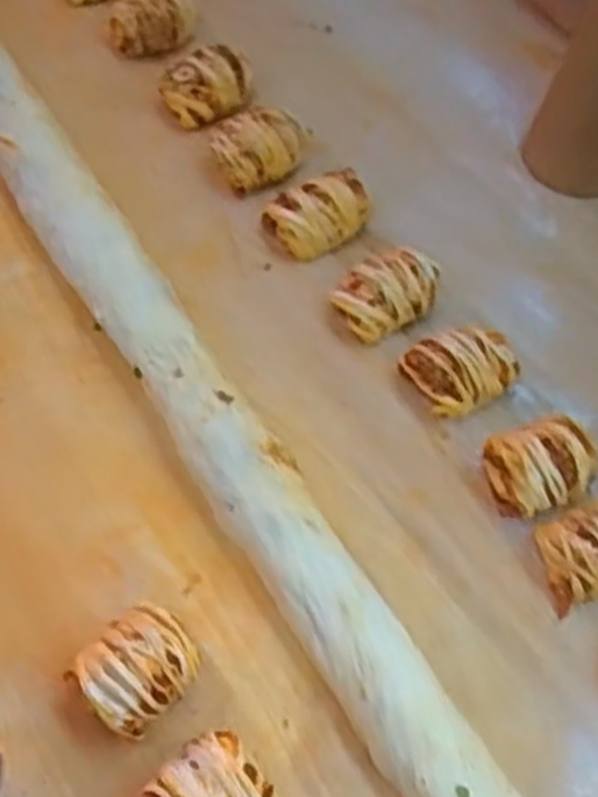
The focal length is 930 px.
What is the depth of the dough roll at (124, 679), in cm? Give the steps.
Opposite edges: (93, 712), (182, 625)
Physical span ≈ 7.2 cm
Span in pixels = √((182 - 93)² + (712 - 625)²) = 124 px
Depth = focal length × physical span / span in pixels = 930 × 7.2 / 124 = 54.0 cm
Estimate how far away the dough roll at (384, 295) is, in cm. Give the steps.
Opposite edges: (340, 318), (437, 265)
Physical span ≈ 7.8 cm
Span in pixels = √((437 - 340)² + (318 - 265)²) = 111 px
Depth = focal length × physical span / span in pixels = 930 × 7.8 / 111 = 65.4 cm
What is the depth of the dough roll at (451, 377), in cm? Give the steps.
Opposite edges: (419, 392), (508, 341)
Physical span ≈ 7.0 cm
Span in pixels = √((508 - 419)² + (392 - 341)²) = 103 px
Depth = focal length × physical span / span in pixels = 930 × 7.0 / 103 = 63.2 cm
